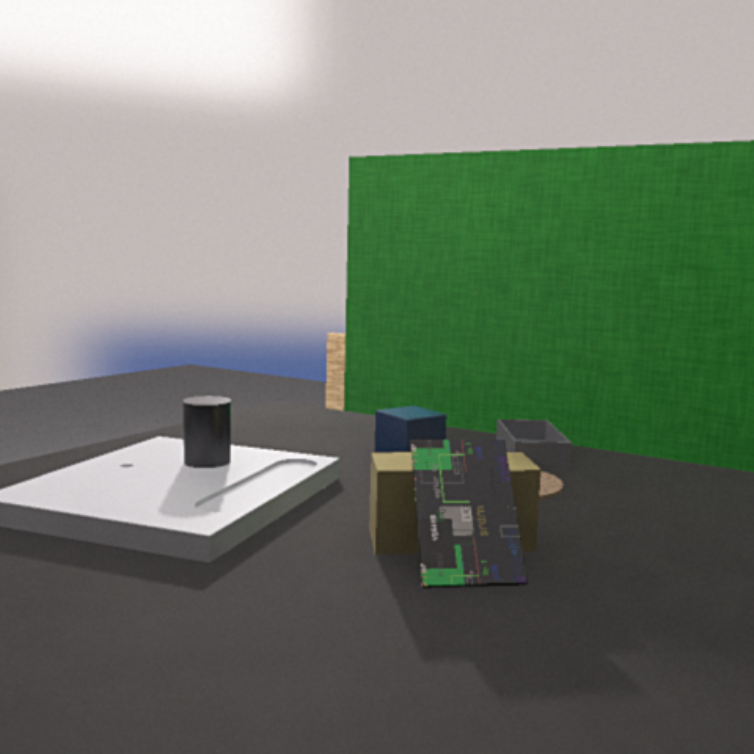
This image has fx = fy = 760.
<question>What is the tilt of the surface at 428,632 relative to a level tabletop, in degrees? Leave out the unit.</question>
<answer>0</answer>
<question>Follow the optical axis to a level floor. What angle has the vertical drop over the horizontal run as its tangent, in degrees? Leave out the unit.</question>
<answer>9</answer>
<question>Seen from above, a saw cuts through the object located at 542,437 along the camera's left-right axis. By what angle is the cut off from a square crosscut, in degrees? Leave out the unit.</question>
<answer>1</answer>
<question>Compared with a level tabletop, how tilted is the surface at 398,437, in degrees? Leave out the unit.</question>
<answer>90</answer>
